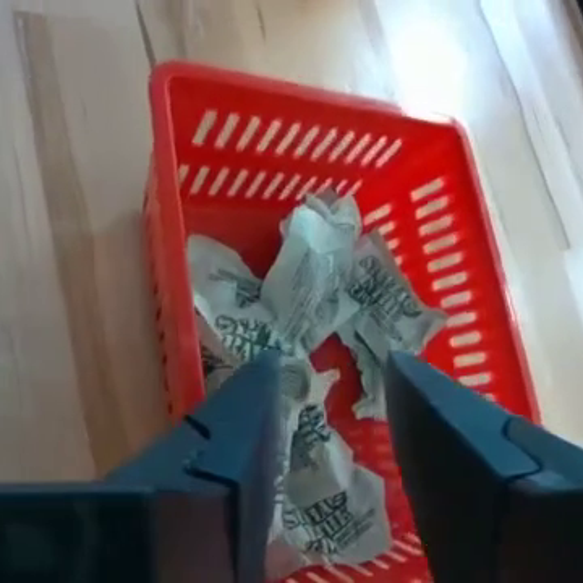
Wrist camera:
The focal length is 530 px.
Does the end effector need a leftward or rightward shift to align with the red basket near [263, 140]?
Confirmed: left.
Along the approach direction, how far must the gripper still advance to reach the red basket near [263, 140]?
About 7.3 cm along the axis.
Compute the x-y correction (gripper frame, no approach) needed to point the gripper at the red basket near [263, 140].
Go 2.1 cm left and 4.2 cm up.
